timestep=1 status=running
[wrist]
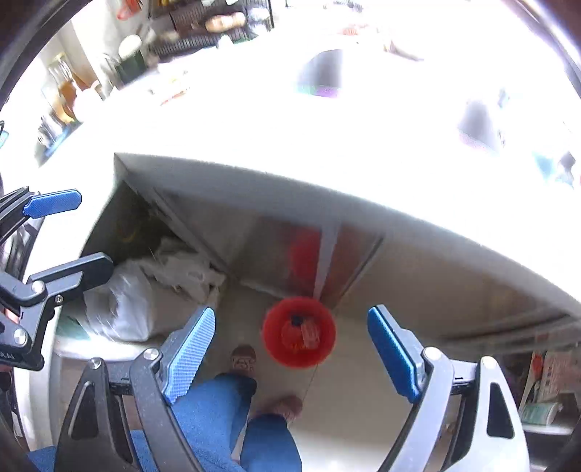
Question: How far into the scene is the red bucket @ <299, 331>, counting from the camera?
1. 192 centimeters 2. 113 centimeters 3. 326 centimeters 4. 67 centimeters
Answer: 4

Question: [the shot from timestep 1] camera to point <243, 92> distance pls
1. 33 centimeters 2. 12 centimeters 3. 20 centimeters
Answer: 3

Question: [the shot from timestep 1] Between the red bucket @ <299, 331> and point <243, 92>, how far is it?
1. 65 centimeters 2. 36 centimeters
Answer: 1

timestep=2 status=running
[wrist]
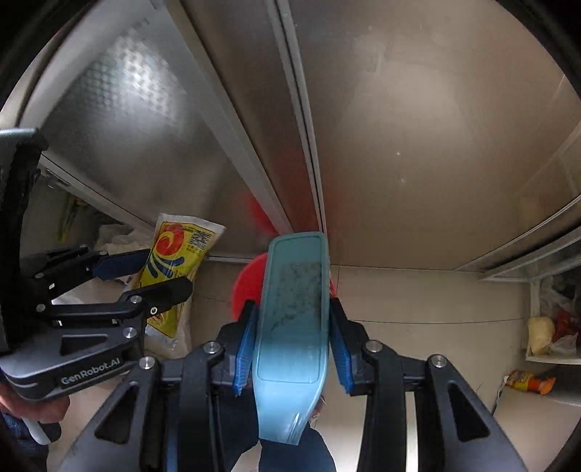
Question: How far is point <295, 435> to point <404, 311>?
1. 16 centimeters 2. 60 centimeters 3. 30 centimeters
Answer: 2

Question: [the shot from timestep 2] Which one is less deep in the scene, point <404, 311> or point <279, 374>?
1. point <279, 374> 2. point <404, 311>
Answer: 1

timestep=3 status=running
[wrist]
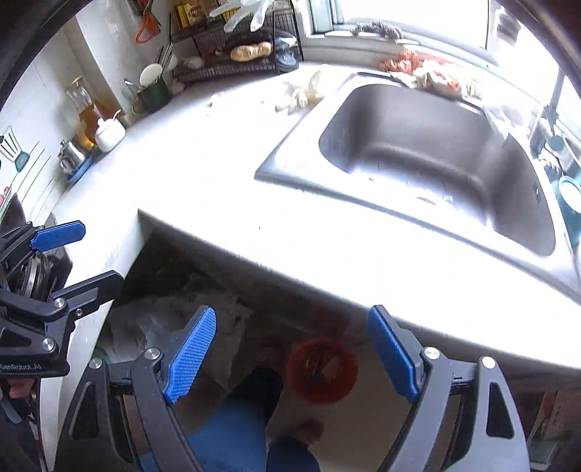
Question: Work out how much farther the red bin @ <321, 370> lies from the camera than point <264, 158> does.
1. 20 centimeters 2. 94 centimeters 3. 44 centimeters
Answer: 3

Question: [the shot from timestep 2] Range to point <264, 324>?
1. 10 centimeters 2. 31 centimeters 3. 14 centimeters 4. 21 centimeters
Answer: 1

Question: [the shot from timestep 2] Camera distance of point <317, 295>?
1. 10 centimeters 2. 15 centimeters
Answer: 1

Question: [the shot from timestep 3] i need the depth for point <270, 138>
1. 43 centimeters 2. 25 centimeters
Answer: 2

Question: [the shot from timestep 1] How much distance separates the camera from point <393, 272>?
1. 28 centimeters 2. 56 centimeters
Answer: 1

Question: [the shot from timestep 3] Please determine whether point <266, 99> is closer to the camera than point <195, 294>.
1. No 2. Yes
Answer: 2

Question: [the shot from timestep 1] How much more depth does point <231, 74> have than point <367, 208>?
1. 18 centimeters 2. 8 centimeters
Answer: 2

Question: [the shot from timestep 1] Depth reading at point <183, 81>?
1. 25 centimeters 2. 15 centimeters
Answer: 1

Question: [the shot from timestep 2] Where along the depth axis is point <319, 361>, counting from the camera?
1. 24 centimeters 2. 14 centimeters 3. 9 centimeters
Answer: 3

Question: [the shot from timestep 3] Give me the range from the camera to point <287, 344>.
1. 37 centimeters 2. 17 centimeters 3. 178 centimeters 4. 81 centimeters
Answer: 4

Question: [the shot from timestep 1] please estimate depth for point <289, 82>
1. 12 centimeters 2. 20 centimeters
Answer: 2

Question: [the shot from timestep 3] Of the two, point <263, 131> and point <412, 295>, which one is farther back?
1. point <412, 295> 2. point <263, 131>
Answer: 2

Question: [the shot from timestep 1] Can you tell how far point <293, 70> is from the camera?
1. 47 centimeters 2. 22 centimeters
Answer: 2

